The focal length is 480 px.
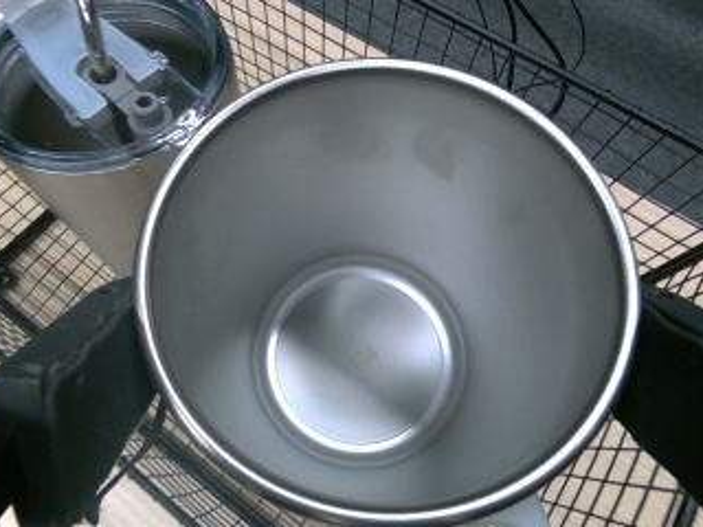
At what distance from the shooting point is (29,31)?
0.512 feet

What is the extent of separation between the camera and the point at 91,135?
15.5 cm

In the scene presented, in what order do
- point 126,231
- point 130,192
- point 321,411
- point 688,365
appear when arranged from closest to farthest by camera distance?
point 688,365 < point 321,411 < point 130,192 < point 126,231

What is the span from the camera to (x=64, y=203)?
0.15 meters

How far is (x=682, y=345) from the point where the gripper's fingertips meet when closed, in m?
0.06

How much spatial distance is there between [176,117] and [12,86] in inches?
2.24

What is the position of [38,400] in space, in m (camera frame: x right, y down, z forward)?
(-0.037, 0.016, 0.055)

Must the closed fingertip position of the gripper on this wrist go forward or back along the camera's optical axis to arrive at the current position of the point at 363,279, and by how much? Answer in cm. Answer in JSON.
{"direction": "forward", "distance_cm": 1.8}

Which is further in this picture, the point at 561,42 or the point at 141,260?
the point at 561,42

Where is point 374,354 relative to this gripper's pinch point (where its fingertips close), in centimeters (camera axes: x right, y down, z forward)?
(0.2, 1.7, 1.1)

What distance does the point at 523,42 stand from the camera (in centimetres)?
127.4

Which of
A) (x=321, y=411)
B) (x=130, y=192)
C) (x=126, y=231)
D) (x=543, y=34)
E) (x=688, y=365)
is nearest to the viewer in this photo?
(x=688, y=365)

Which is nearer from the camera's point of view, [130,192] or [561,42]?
[130,192]

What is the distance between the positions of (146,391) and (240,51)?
1.205ft

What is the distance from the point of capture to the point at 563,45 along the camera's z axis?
1.28 m

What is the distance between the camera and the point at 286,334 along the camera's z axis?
0.412 ft

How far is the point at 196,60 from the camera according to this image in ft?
0.54

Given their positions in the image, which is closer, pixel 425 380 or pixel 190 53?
pixel 425 380

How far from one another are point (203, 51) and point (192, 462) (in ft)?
0.70

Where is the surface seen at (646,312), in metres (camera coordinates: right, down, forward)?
(0.047, 0.008, 0.078)

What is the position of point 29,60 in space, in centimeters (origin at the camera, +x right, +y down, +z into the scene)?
(-10.9, -6.9, 15.6)

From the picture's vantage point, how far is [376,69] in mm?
89

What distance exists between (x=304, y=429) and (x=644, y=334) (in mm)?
74

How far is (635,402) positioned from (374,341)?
60mm

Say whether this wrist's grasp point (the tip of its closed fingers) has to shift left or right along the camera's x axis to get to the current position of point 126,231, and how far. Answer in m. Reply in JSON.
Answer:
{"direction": "left", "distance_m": 0.086}

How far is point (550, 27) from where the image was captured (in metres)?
1.30

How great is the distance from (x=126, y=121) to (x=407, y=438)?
0.13 m
